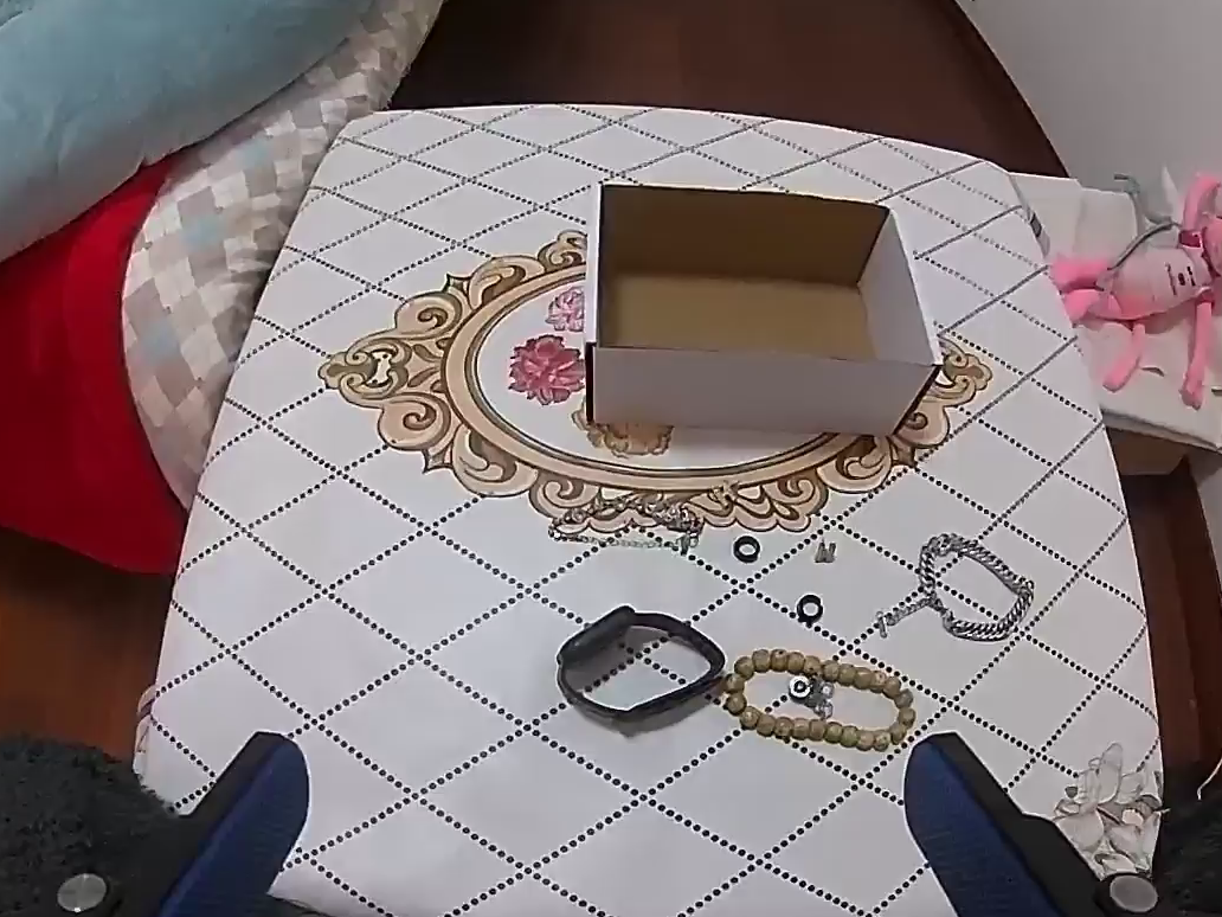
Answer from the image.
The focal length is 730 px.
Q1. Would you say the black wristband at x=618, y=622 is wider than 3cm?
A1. yes

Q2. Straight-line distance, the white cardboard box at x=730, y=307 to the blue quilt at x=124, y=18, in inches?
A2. 19.6

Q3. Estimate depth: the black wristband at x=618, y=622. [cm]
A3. 33.1

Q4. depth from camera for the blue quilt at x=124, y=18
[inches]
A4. 13.7

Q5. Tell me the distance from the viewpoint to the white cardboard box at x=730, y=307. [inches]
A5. 16.5

